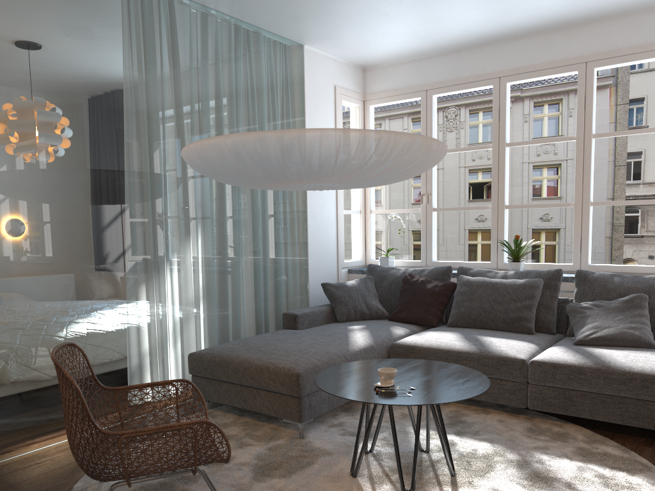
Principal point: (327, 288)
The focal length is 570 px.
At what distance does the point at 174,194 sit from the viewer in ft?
12.6

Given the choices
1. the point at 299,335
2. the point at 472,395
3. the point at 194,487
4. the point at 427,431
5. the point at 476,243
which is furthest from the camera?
the point at 476,243

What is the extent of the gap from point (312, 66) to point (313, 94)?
0.77 feet

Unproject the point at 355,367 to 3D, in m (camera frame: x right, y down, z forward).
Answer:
(0.15, 0.42, 3.01)

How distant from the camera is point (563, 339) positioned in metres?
3.88

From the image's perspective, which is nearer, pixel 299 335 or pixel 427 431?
pixel 427 431

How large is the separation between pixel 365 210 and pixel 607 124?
2199 inches

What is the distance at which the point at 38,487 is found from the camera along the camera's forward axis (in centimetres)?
271

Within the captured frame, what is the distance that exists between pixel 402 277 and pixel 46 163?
2859 millimetres

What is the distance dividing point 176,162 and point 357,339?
5.68 ft

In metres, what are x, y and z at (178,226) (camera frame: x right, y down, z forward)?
(-1.02, -0.43, 3.89)

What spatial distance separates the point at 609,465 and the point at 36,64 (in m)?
3.66

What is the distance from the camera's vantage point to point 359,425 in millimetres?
2782

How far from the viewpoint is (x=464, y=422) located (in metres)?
3.46

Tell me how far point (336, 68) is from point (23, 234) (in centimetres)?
331

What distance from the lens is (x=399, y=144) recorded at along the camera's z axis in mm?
2620

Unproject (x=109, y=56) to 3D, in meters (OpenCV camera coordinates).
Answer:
(-1.32, -1.40, 3.41)

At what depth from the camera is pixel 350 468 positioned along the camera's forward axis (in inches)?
109

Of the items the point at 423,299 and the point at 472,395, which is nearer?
the point at 472,395

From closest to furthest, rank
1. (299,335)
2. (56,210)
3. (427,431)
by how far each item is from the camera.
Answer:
1. (427,431)
2. (56,210)
3. (299,335)

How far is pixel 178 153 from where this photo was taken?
3866 millimetres

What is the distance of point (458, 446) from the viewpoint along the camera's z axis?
122 inches

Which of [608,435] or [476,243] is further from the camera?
[476,243]
